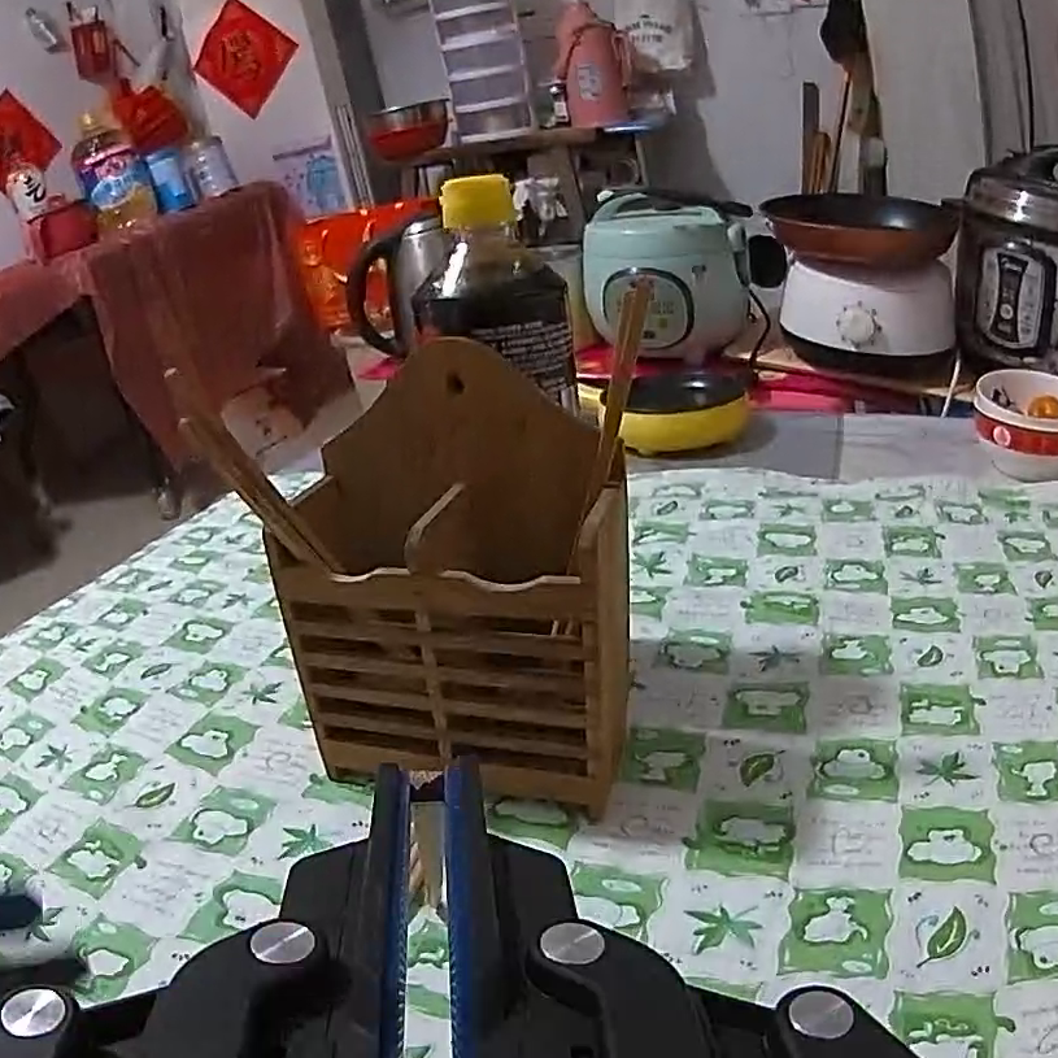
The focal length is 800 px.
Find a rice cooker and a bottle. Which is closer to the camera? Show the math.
Rice cooker: pixel (1037, 236), depth ≈ 61.9 cm
Bottle: pixel (496, 295), depth ≈ 33.4 cm
Comparison: 33.4 < 61.9
Answer: bottle
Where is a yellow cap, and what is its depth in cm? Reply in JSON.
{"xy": [475, 201], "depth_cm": 33.2}
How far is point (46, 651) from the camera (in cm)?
55.8
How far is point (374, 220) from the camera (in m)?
2.035
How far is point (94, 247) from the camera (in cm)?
161.5
